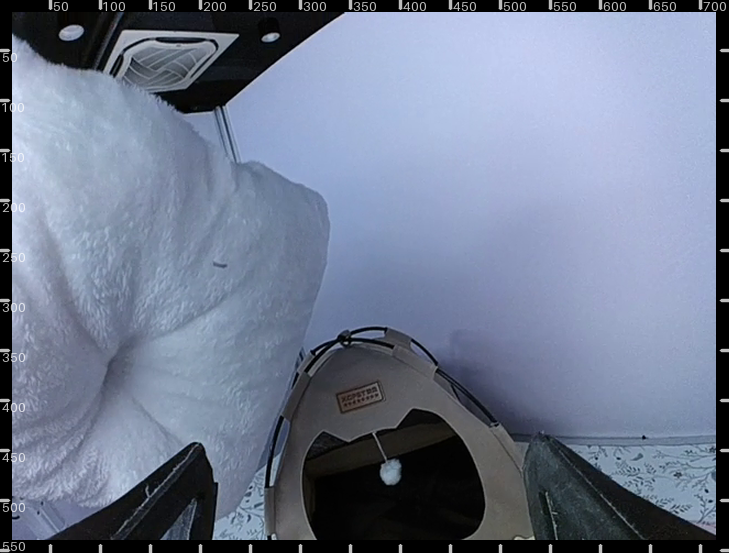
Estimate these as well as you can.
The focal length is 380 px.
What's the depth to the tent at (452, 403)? About 0.473m.
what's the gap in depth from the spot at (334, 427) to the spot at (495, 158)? About 0.103m.
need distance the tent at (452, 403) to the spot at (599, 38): About 0.578m.
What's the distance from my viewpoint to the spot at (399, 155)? About 0.692m.
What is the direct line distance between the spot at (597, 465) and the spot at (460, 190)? About 0.569m.
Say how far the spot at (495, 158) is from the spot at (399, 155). About 0.190m.
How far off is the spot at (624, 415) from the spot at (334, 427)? About 0.540m.
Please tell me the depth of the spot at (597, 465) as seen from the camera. About 0.531m.
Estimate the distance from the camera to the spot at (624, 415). About 0.559m.
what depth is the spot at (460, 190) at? About 0.642m.
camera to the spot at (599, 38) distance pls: About 0.409m.
